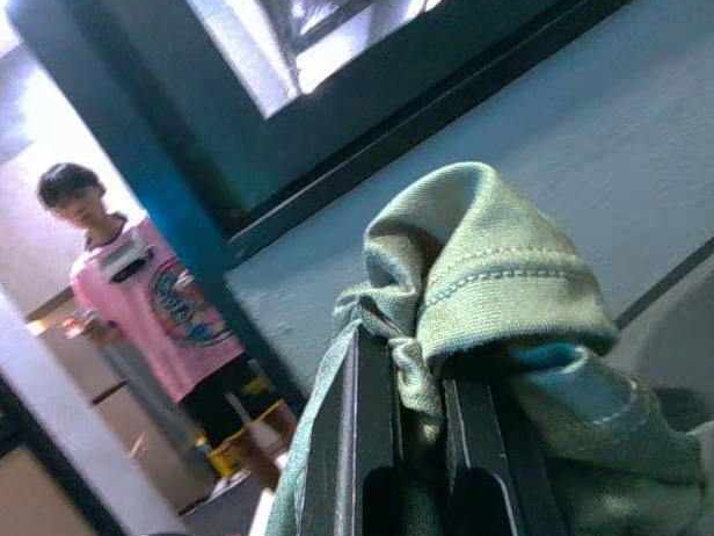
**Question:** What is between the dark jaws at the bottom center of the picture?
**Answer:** A green cloth

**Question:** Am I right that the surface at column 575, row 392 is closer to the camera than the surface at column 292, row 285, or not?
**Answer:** yep

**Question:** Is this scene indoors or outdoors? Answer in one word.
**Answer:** Indoors

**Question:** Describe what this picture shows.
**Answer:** A gripper holds a bunched-up green cloth in a tilted view of a room, while a person in a pink shirt stands in the background on the left.

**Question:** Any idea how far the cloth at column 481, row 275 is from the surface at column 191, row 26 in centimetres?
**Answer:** 41.6 cm

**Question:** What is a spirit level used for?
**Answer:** A spirit level is used to check whether a surface is perfectly horizontal or vertical.

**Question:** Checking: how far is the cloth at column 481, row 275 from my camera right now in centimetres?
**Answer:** 8.1 cm

